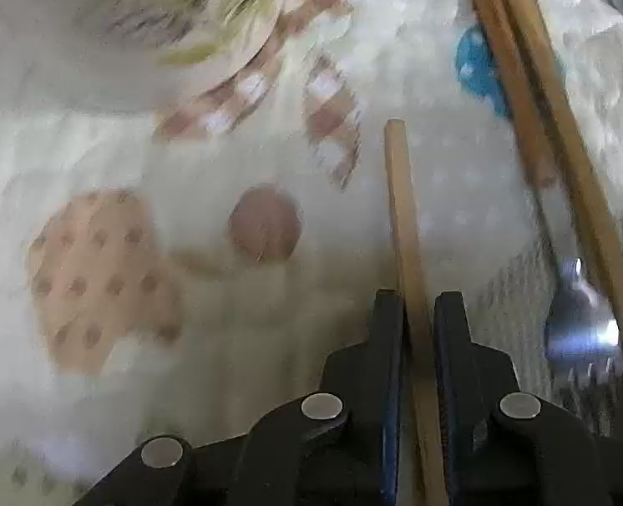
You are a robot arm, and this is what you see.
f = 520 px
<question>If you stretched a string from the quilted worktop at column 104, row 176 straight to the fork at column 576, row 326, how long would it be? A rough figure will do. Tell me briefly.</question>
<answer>It comes to 14 centimeters.</answer>
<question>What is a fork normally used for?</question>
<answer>A fork is normally used for picking up food and bringing it to the mouth.</answer>
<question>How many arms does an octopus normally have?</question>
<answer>An octopus normally has eight arms.</answer>
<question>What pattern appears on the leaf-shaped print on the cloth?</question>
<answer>A brown and white check</answer>
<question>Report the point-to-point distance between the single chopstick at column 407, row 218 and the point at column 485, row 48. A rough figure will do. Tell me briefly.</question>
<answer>Around 7 centimeters.</answer>
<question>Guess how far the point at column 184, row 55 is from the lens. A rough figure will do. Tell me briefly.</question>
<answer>Roughly 12 centimeters from the viewpoint.</answer>
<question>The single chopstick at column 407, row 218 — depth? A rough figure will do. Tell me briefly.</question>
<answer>The single chopstick at column 407, row 218 sits about 14 centimeters away.</answer>
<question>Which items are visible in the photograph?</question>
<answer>The photograph shows thin wooden sticks, a fork, part of a pale dish, a printed cloth and black gripper jaws.</answer>
